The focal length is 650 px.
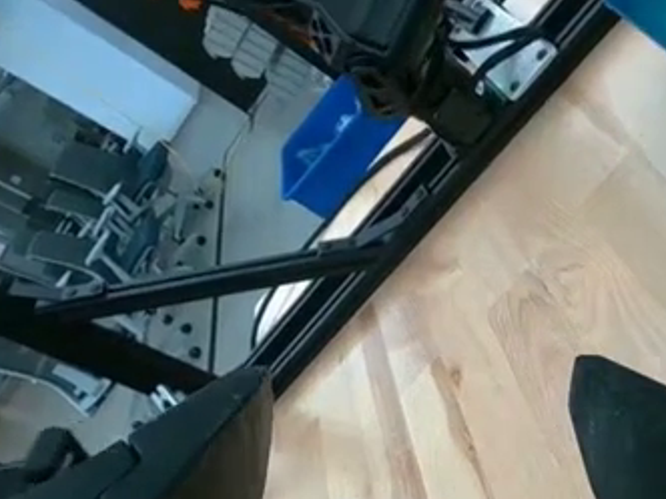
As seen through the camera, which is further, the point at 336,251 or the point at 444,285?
the point at 336,251

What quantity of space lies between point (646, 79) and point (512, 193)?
0.12 metres

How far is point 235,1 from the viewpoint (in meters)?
0.48

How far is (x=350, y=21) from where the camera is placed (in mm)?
459

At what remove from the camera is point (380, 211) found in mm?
601

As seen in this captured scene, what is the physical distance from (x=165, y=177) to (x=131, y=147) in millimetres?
322

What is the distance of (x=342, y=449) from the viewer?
512mm

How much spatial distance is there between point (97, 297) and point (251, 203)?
3.31 meters

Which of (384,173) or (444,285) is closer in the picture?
(444,285)

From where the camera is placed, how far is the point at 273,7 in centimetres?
47.8

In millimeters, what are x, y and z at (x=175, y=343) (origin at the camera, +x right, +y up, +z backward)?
(-843, -510, -3502)

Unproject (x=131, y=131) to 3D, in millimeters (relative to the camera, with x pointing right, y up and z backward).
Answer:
(-1468, 862, -4818)

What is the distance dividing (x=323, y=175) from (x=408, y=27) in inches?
70.53

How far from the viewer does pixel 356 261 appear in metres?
0.57

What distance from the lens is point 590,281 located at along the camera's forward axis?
1.247ft

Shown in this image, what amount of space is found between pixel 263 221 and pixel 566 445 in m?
3.19

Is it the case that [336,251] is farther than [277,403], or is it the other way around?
[277,403]

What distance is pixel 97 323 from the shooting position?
0.58 m

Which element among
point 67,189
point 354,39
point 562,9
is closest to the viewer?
point 354,39

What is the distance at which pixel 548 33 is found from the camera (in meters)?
0.52

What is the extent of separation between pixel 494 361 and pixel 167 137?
473.7 cm

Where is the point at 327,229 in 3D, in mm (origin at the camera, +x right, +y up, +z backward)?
(-5, 22, -726)

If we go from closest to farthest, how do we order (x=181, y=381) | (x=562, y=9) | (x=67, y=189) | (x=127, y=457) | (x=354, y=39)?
(x=127, y=457)
(x=354, y=39)
(x=562, y=9)
(x=181, y=381)
(x=67, y=189)
